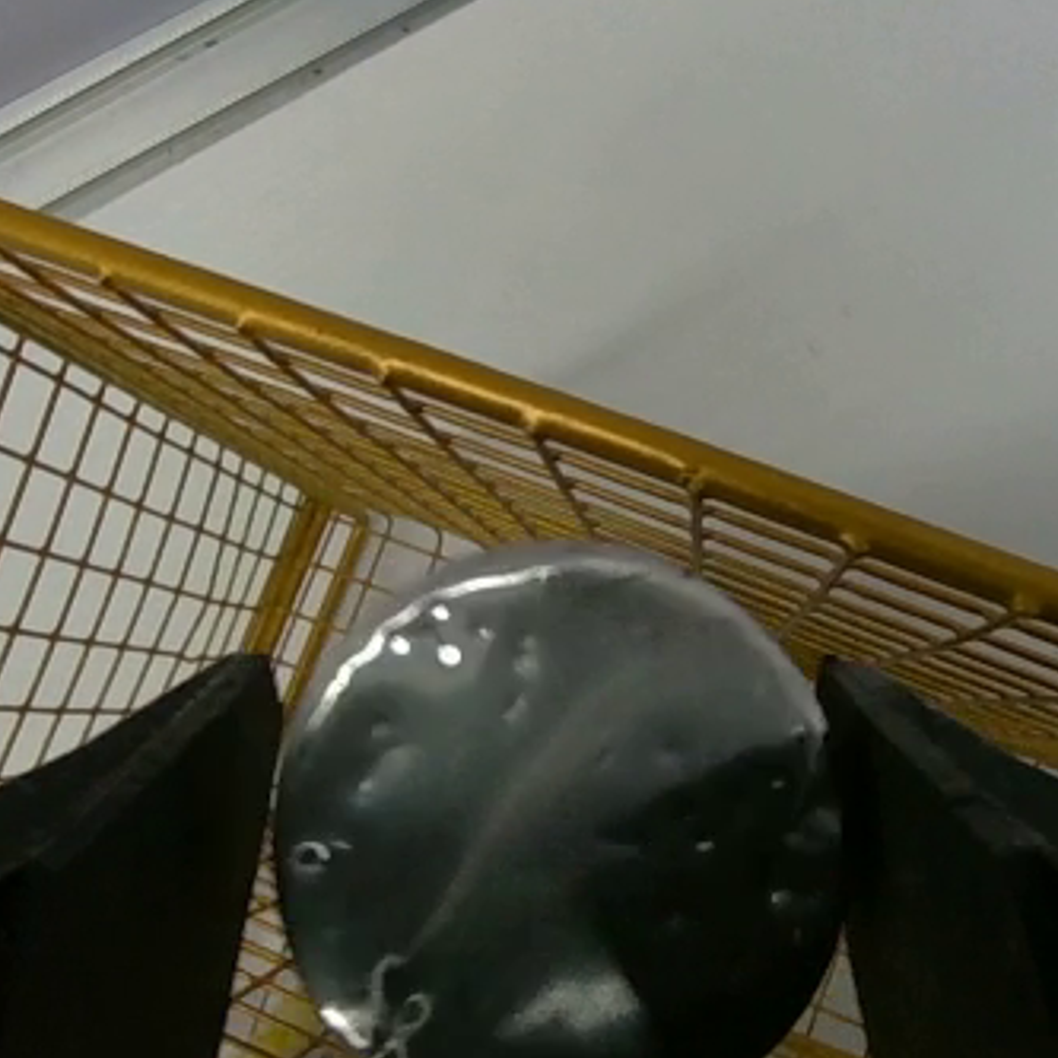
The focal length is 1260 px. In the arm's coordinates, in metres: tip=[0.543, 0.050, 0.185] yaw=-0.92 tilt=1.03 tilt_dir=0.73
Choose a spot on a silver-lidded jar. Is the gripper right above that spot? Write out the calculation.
Silver-lidded jar: at (560, 808)
Spot straight below the gripper: (538, 684)
Gap right in the picture ≈ 0.007 m
Gap up in the picture ≈ -0.012 m
Picture right, in the arm's axes = (cos(yaw), sin(yaw)) = (cos(-0.92), sin(-0.92)) = (0.606, -0.796)
Picture up, in the arm's axes = (-sin(yaw), cos(yaw)) = (0.796, 0.606)
Move = gap right × picture right + gap up × picture up = 0.007 × (0.606, -0.796) + (-0.012) × (0.796, 0.606) = (-0.005, -0.013) m
Goal = tip + move = (0.543, 0.050) + (-0.005, -0.013) = (0.538, 0.037) m
Distance to move = √((-0.005)² + (-0.013)²) = 0.014 m
Lined up (within 0.02 m)? 0.014 < 0.02, so yes
